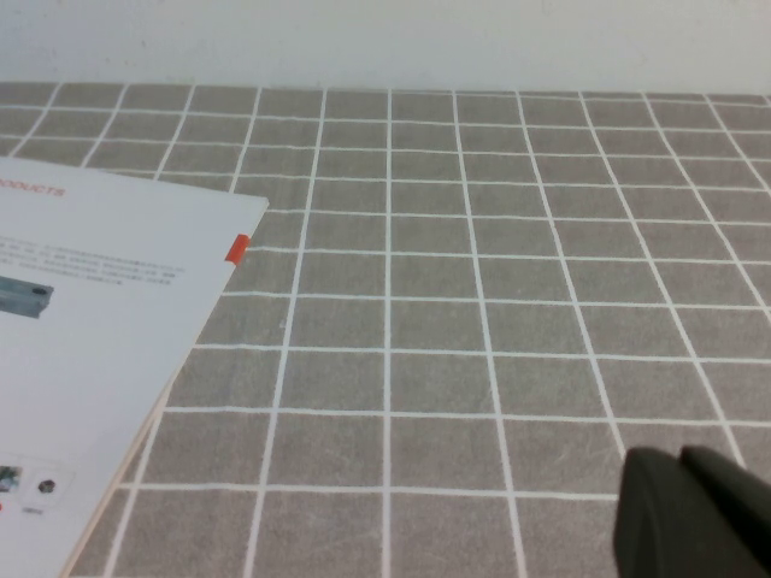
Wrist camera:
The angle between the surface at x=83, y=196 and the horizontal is 1 degree.
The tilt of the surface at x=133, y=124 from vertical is 90 degrees.
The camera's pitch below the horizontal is 39 degrees.
